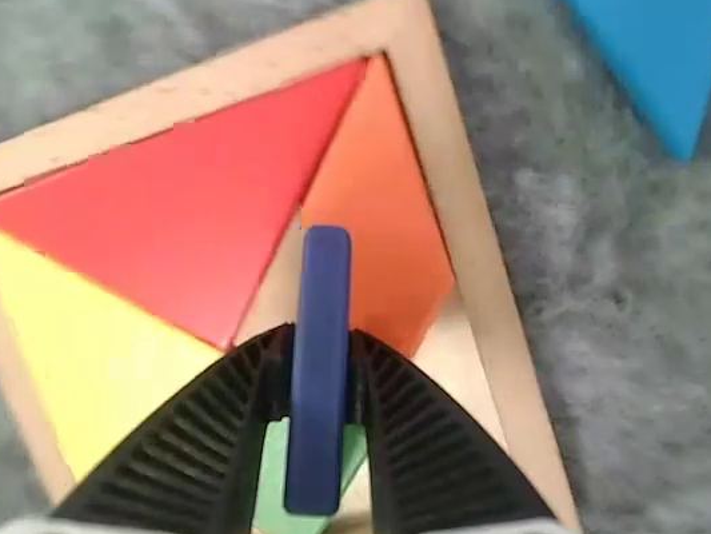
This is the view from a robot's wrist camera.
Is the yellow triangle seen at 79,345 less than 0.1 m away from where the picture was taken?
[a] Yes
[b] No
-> b
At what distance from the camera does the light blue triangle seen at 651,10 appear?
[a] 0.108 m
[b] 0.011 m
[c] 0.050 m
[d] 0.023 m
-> a
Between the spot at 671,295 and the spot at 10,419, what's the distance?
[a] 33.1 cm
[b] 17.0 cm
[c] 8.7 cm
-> b
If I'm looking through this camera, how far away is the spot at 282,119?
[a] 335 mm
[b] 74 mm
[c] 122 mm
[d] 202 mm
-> c
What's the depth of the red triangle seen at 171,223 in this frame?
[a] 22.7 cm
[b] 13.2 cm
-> b
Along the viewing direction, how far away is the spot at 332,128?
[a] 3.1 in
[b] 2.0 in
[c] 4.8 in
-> c
